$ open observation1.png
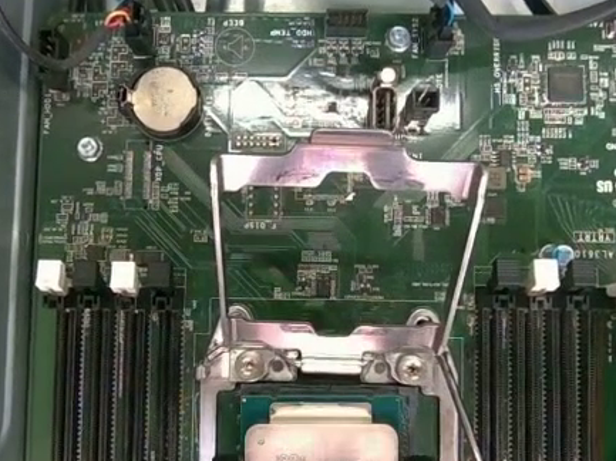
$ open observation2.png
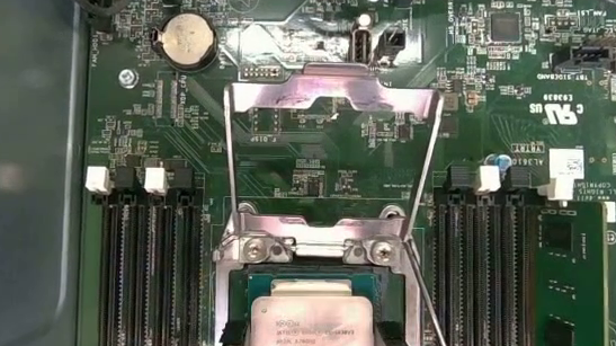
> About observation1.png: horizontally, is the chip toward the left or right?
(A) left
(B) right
B
